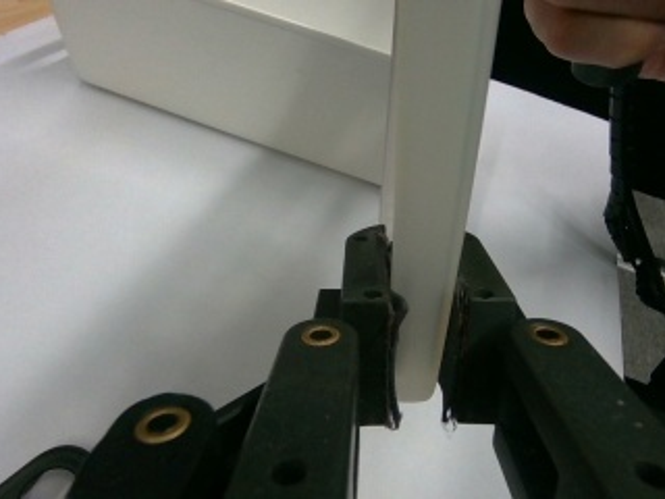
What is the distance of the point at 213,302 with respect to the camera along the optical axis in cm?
23.3

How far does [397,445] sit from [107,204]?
208 millimetres

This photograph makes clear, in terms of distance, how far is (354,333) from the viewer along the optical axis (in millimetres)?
74

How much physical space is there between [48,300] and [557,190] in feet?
1.112

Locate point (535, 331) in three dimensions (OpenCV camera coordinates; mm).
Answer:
(34, 14, 74)

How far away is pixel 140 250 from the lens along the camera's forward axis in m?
0.250

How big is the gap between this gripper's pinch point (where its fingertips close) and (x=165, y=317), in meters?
0.153

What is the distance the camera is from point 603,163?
1.228ft

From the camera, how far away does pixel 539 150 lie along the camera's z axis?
0.372 metres

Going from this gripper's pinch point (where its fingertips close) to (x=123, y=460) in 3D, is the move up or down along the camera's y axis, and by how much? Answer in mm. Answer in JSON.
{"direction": "down", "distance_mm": 18}

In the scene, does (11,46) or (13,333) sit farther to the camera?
(11,46)

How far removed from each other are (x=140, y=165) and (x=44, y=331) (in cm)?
12.3

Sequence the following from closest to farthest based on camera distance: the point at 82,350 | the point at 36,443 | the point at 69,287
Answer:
1. the point at 36,443
2. the point at 82,350
3. the point at 69,287

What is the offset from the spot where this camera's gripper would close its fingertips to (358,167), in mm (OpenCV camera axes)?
(-1, -61, 186)

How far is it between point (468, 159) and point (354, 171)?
0.777 feet

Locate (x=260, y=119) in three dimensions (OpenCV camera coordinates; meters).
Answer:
(-0.046, -0.086, 0.300)

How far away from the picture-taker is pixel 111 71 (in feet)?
1.048

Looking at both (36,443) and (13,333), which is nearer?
(36,443)

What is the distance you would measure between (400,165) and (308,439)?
1.66 inches

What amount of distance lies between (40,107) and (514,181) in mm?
344

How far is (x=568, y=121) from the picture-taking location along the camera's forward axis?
1.356 ft

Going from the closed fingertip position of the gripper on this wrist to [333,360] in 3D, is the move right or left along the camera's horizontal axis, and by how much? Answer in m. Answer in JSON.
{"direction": "left", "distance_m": 0.018}

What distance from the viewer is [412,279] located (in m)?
0.082

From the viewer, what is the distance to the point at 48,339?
8.26 inches

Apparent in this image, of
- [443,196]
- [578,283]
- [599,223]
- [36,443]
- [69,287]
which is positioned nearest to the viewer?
[443,196]

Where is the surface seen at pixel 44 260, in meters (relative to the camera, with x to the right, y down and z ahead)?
(-0.145, 0.006, 0.238)

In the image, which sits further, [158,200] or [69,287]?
[158,200]
